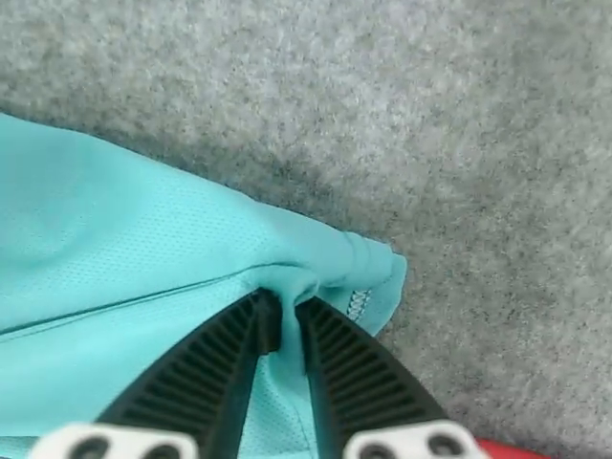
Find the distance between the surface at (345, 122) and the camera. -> Around 16.2 centimetres.
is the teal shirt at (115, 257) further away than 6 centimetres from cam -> Yes.
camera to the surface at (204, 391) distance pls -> Around 8.9 centimetres.
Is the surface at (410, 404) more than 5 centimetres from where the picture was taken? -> Yes.
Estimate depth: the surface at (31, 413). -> Around 13.4 centimetres.
